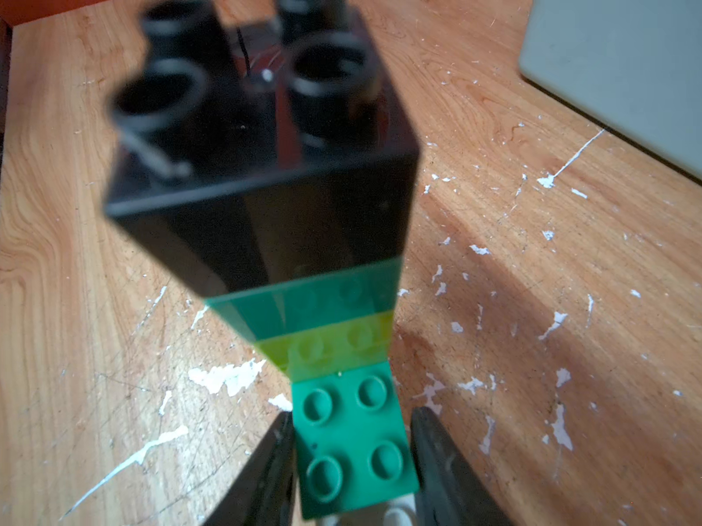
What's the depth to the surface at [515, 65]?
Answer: Looks like 27.6 centimeters.
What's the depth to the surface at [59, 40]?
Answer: Looks like 35.7 centimeters.
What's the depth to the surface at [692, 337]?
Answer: Looks like 14.6 centimeters.
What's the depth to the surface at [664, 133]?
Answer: Looks like 19.1 centimeters.
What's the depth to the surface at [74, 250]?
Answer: Looks like 19.5 centimeters.
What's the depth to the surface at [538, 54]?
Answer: Looks like 23.2 centimeters.
